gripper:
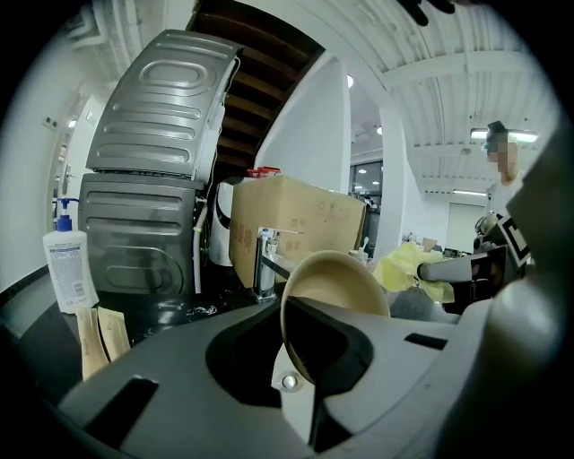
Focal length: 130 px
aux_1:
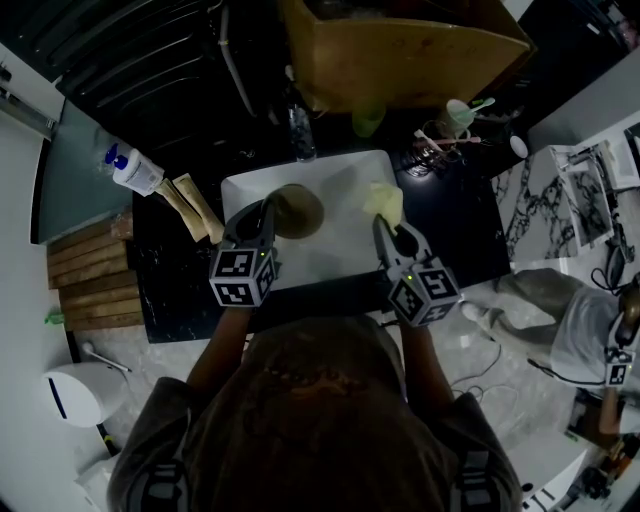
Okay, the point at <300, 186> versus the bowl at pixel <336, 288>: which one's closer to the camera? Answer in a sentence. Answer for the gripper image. The bowl at pixel <336, 288> is the nearer one.
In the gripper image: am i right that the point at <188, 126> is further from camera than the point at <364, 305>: Yes.
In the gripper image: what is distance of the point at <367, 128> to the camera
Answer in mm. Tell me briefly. Around 3282 millimeters.
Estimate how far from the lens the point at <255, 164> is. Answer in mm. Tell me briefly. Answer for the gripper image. Depth: 2025 millimeters.
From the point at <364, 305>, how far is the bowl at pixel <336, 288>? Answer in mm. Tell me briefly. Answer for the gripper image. Roughly 40 millimeters.
